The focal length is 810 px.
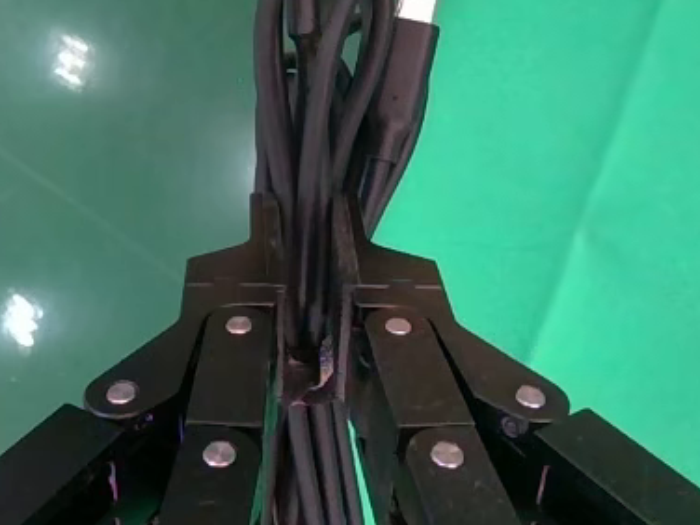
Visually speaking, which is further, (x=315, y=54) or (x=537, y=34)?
(x=537, y=34)

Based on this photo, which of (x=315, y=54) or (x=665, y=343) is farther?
(x=665, y=343)

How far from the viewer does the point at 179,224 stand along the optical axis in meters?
0.525

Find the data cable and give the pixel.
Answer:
(328, 66)

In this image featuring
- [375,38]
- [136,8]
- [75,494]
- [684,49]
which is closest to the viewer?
[75,494]

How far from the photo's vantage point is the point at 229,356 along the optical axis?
11.5cm

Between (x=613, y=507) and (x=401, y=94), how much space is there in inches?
3.37

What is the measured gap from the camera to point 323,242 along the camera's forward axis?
0.156 meters

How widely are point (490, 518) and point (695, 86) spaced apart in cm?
32.0

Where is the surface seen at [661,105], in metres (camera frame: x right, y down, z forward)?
(0.136, -0.070, 0.369)

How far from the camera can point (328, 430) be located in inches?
6.25

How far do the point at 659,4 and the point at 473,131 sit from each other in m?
0.102

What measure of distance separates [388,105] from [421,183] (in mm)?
281

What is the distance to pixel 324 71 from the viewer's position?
0.493 feet

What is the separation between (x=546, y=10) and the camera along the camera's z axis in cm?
38.7

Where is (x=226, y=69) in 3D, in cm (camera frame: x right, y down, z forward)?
(-7.6, -11.8, 48.4)

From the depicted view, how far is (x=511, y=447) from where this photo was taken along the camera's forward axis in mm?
109

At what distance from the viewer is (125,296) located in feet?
1.853
